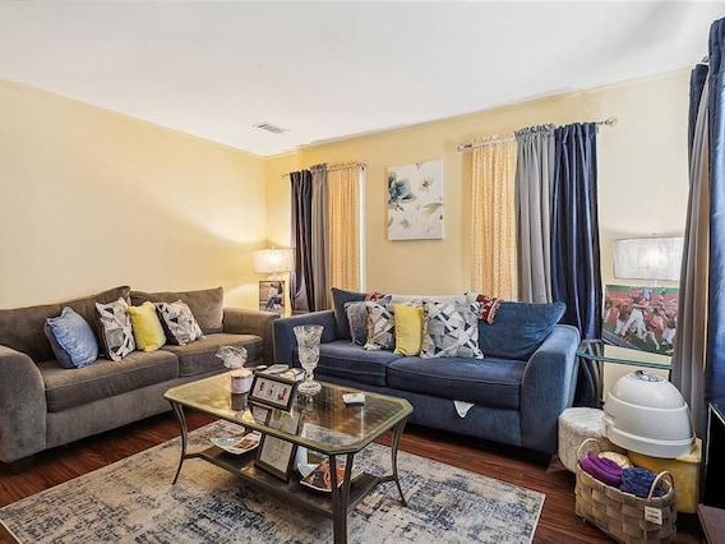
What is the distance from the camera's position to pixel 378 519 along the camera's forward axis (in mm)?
1717

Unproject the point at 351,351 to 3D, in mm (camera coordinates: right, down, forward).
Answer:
(-77, 586, 2881)

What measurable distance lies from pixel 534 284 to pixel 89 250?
3527mm

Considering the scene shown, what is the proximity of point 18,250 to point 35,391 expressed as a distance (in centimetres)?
121

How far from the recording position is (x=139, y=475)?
2.11 metres

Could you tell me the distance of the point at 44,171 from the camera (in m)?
2.96

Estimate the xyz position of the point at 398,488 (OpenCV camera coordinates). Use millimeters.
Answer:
(171, 1008, 1823)

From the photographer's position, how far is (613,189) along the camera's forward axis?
9.20 feet

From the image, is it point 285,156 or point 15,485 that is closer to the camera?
point 15,485

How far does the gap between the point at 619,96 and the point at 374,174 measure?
209 centimetres

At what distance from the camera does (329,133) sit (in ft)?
12.8

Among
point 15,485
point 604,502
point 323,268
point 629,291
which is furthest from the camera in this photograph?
point 323,268

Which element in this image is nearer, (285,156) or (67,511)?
(67,511)

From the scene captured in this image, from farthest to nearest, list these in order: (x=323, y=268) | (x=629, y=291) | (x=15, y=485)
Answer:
(x=323, y=268), (x=629, y=291), (x=15, y=485)

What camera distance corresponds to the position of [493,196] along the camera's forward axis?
3.19 metres

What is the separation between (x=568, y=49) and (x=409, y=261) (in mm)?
2024

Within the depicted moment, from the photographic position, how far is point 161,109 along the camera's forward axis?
325cm

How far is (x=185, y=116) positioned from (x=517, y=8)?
2729 mm

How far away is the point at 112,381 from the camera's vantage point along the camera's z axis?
254 cm

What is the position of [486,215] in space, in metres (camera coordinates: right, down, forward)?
(1.03, -0.47, 3.23)

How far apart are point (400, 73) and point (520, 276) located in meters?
1.74

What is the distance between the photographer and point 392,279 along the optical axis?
384cm

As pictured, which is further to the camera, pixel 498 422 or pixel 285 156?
pixel 285 156
